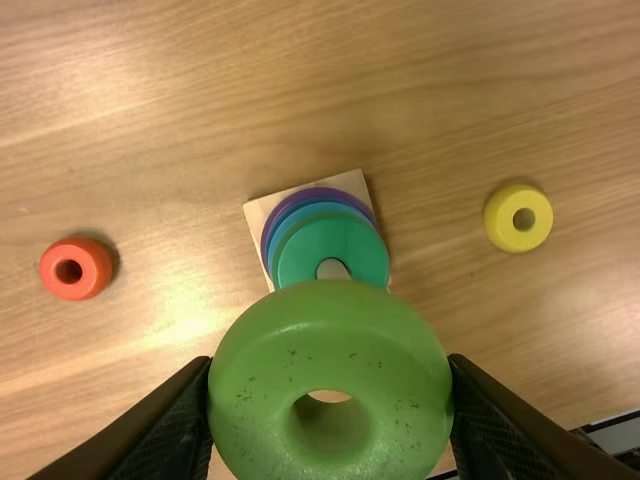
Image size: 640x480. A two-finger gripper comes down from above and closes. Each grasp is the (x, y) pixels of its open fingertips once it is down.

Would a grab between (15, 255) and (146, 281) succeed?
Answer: Yes

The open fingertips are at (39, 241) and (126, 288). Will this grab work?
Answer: Yes

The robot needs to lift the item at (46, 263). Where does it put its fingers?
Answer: [[61, 224], [104, 307]]

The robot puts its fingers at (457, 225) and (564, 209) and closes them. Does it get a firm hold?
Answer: Yes

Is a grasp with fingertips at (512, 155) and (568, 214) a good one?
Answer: No

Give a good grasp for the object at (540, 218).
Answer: [[501, 262], [521, 171]]

